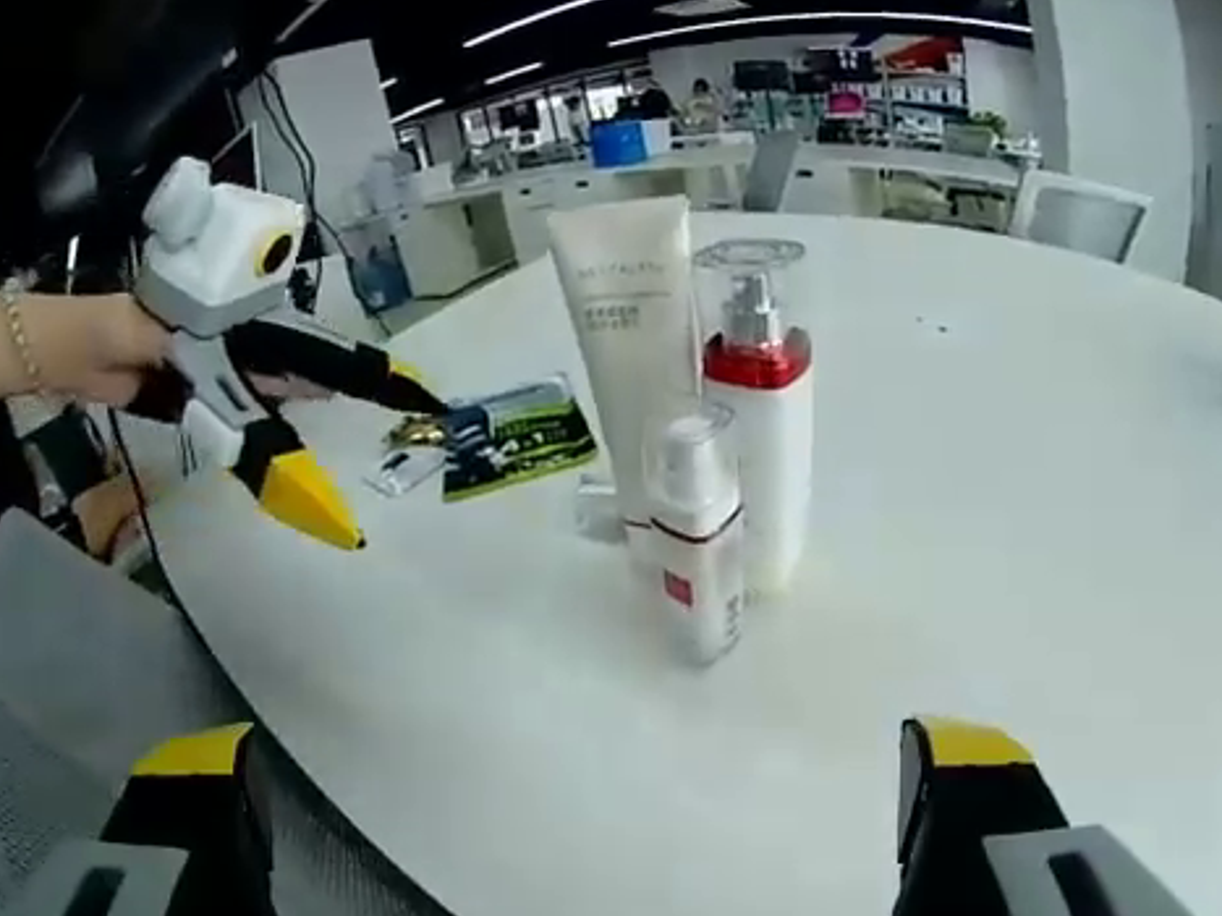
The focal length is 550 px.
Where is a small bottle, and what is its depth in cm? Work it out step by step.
Pixel: (697, 553)
Edges: (649, 538), (743, 533)
Size in the image = sqrt((743 - 649)^2 + (538 - 533)^2) = 94 px
Actual size: about 3.5 cm
Depth = focal length * actual size / size in the image = 550 * 3.5 / 94 = 20.5 cm
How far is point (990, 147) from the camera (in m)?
2.569
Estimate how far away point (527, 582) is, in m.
0.307
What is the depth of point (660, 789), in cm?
19.4
